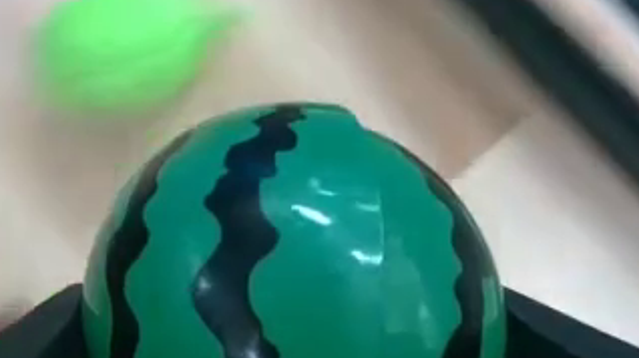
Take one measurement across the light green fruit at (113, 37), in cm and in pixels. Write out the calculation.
True size ~ 5.4 cm
Endpoints: (64, 3), (183, 85)
Apparent size = sqrt((183 - 64)**2 + (85 - 3)**2) = 145 px
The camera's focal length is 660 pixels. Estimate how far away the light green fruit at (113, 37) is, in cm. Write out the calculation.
Distance from the camera = focal length * true size / apparent size = 660 * 5.4 / 145 = 24.6 cm
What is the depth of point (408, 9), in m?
0.257
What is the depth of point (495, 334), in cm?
8.2
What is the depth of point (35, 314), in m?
0.093
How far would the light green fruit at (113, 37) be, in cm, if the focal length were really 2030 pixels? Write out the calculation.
Distance from the camera = focal length * true size / apparent size = 2030 * 5.4 / 145 = 75.6 cm
